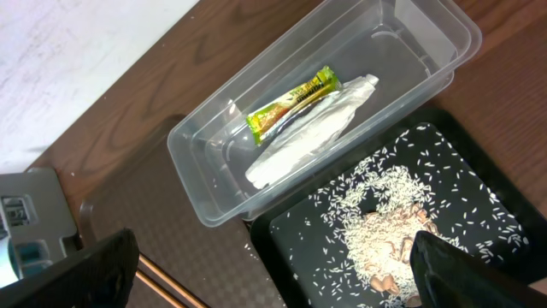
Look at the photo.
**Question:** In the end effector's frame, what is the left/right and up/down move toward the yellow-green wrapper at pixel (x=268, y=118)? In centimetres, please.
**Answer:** 0.5 left, then 4.3 down

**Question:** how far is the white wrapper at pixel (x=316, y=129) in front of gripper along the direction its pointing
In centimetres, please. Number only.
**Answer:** 25.7

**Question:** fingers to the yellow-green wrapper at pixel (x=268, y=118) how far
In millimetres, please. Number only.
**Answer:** 293

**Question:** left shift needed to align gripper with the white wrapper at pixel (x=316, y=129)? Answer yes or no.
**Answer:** no

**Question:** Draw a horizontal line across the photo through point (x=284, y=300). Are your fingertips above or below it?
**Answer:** above

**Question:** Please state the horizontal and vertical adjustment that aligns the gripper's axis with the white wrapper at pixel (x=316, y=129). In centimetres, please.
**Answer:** 5.5 right, then 4.7 down

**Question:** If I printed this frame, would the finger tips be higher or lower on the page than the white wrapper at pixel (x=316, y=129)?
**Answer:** lower

